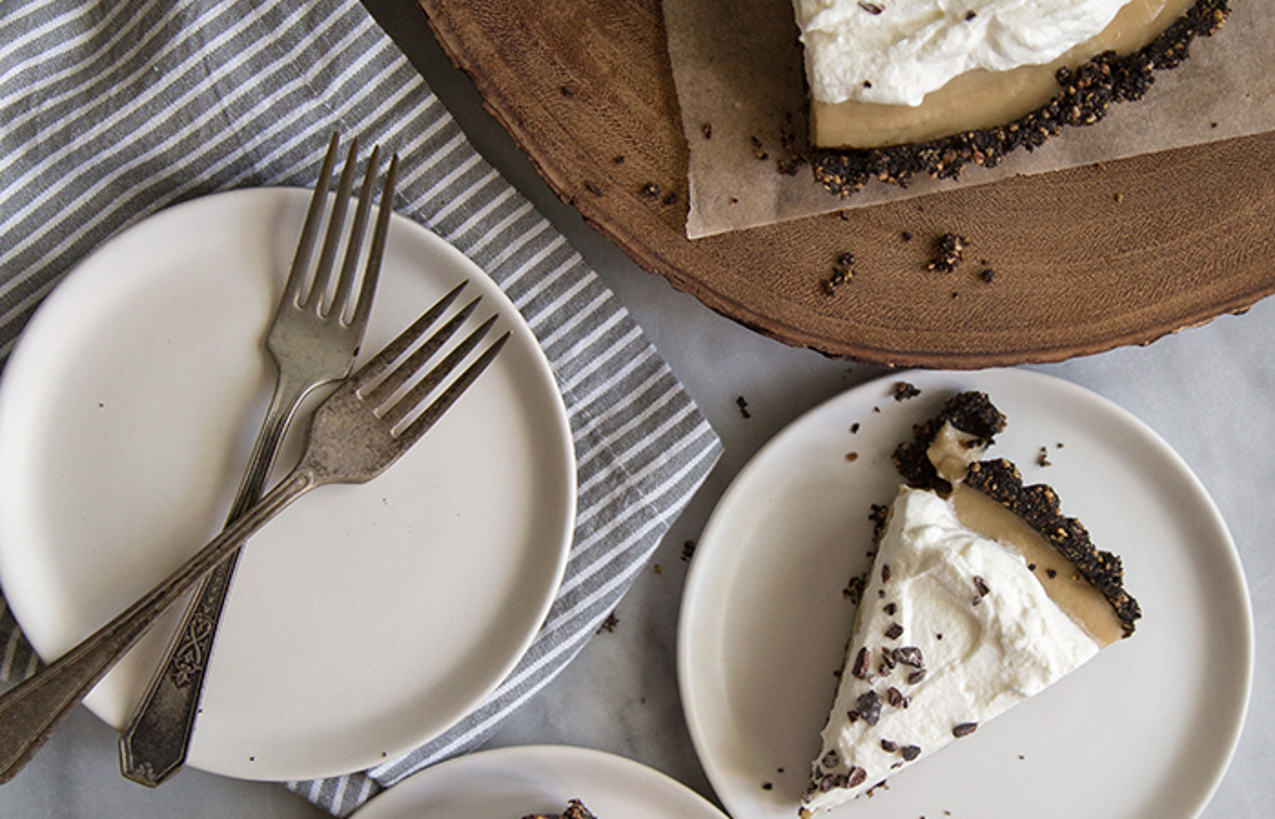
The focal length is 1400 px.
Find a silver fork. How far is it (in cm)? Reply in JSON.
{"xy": [301, 370], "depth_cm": 37.1}
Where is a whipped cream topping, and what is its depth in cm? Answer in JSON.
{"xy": [938, 648], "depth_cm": 39.9}
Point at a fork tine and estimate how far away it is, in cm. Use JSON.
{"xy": [356, 239], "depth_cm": 36.6}
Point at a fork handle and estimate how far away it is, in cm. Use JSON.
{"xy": [197, 626], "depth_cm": 37.2}
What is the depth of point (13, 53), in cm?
37.3
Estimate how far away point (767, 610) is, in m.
0.418
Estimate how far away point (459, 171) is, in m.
0.390
